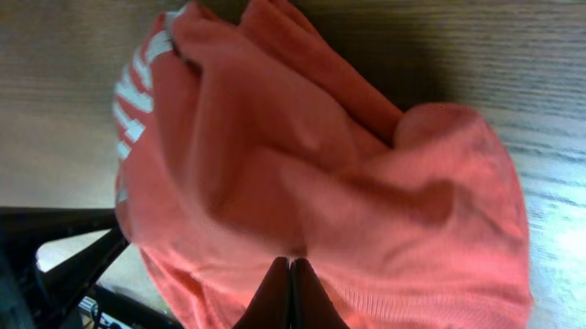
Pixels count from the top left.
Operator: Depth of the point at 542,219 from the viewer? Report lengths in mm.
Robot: Seen from the camera, the point at 542,219 lies at a depth of 131mm.
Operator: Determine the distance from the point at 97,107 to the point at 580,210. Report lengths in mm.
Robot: Going straight from the point at 97,107 to the point at 580,210 covers 300mm.
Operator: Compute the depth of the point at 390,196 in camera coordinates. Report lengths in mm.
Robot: The camera is separated from the point at 390,196 by 104mm.
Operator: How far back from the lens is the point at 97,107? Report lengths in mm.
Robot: Looking through the camera, the point at 97,107 is about 231mm away.
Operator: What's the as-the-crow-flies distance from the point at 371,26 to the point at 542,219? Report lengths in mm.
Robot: The point at 371,26 and the point at 542,219 are 114mm apart.
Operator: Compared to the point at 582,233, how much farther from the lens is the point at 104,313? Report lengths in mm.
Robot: Measured from the camera, the point at 104,313 sits behind the point at 582,233 by 323mm.
